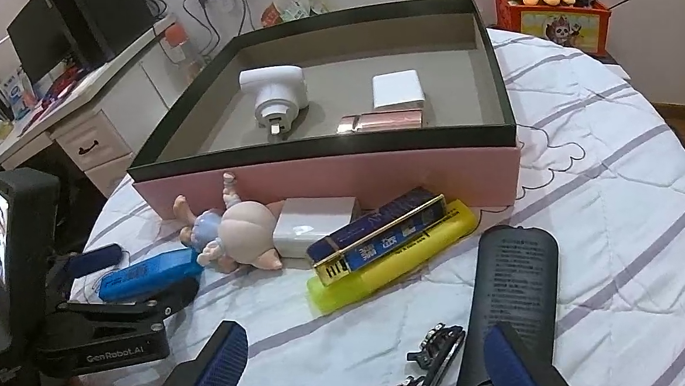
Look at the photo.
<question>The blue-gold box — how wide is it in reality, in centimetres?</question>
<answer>2 centimeters</answer>
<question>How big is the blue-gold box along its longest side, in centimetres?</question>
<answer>8 centimeters</answer>
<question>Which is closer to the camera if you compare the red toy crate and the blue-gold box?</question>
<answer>The blue-gold box</answer>
